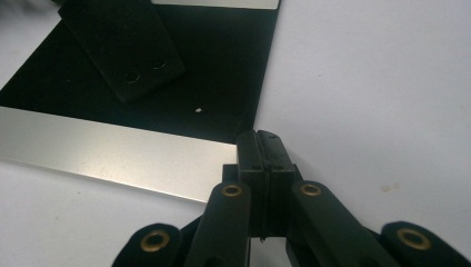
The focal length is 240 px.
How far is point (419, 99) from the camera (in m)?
0.122
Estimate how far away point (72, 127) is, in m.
0.117
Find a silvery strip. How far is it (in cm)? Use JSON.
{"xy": [111, 147], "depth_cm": 10.4}
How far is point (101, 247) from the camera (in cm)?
10.2
